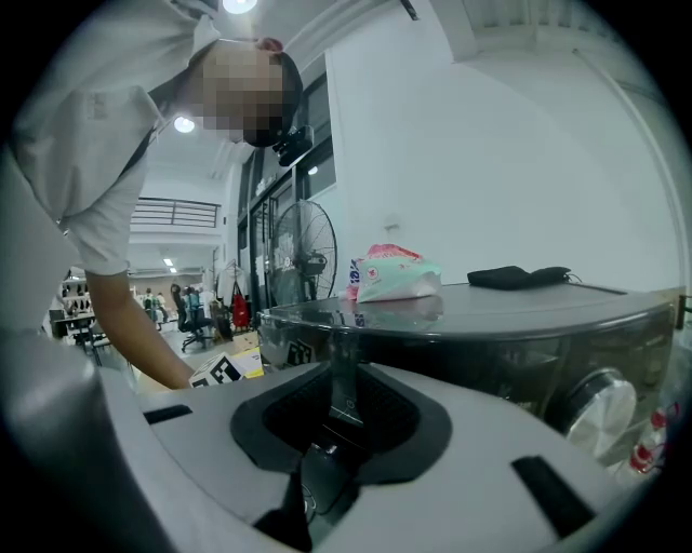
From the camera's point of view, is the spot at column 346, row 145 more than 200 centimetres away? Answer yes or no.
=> no
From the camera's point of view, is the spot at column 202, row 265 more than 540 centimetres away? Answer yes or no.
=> no
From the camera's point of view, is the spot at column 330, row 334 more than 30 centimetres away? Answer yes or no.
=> no
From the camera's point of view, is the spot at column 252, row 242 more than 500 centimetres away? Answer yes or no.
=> no
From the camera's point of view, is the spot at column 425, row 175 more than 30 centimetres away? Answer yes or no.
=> yes
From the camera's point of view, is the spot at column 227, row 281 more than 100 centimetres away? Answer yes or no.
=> yes
